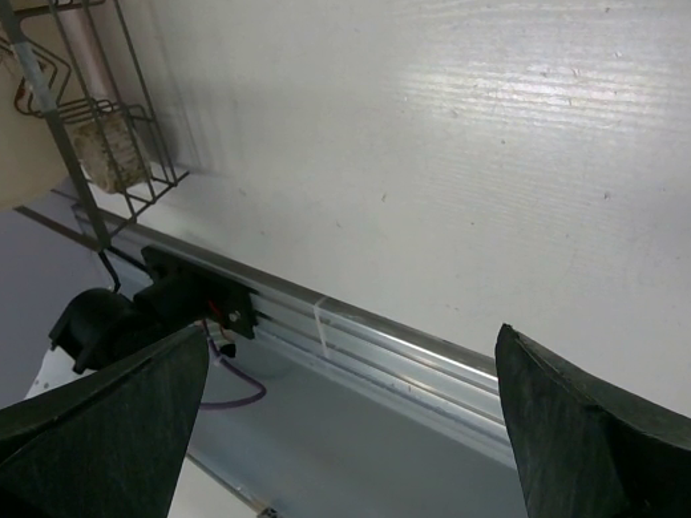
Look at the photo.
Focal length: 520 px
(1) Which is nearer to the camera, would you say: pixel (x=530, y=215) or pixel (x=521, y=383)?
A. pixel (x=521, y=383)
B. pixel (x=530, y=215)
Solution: A.
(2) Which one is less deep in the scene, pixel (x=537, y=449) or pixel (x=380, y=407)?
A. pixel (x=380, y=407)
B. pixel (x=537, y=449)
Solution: B.
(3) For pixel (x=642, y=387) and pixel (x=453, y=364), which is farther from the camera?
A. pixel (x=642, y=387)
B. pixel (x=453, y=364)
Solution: B.
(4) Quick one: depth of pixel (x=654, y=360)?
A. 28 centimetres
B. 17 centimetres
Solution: A.
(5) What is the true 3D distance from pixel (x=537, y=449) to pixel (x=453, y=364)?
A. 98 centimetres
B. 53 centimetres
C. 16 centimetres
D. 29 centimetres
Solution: D.
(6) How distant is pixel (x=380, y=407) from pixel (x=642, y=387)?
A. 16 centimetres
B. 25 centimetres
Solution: B.
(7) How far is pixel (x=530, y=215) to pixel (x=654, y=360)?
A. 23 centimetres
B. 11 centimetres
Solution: B.
